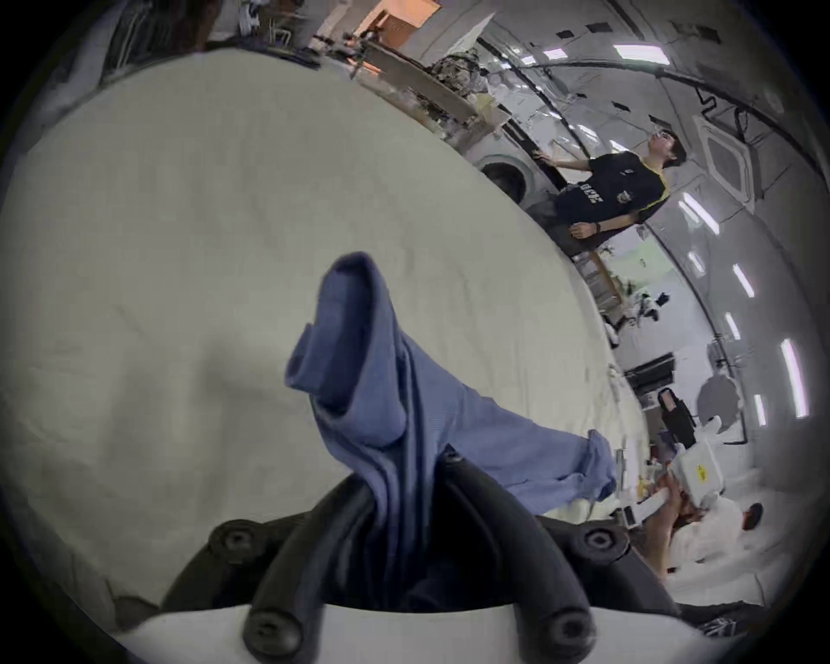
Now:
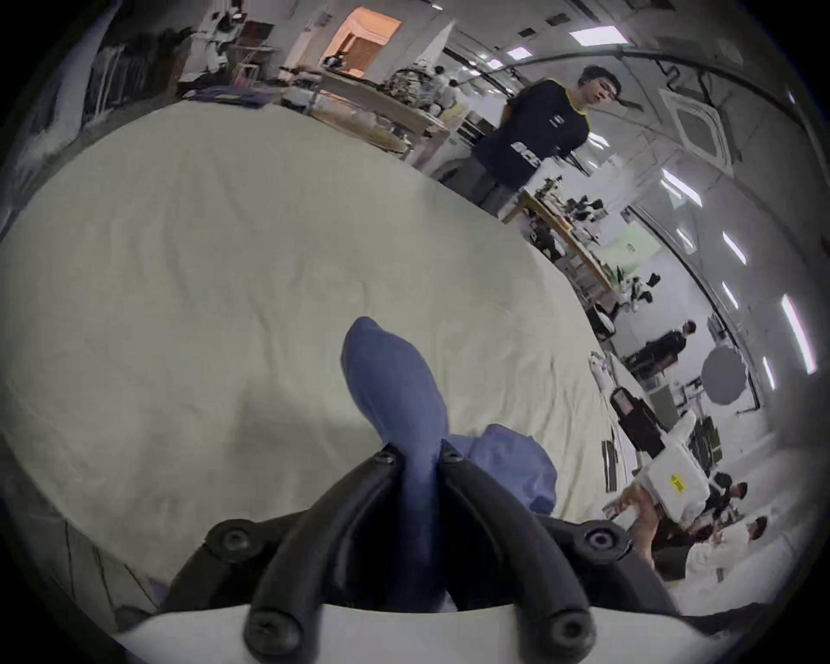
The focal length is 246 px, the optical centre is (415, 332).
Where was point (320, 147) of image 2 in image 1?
[389, 123]
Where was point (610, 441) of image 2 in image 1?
[619, 449]
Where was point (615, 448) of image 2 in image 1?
[623, 456]
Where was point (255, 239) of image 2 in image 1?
[358, 212]
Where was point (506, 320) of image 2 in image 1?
[555, 326]
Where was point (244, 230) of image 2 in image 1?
[344, 198]
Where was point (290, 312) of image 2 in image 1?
[408, 303]
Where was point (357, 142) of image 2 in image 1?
[417, 124]
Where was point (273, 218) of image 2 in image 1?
[371, 192]
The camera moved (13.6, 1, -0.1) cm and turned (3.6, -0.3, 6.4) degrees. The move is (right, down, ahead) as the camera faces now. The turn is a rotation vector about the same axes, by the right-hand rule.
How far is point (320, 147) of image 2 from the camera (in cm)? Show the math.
Same point in image 1: (389, 123)
Lens distortion: too large to triangulate
Depth: about 51.5 cm
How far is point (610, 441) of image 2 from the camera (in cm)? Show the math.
Same point in image 1: (619, 449)
Lens distortion: too large to triangulate
Depth: about 57.4 cm
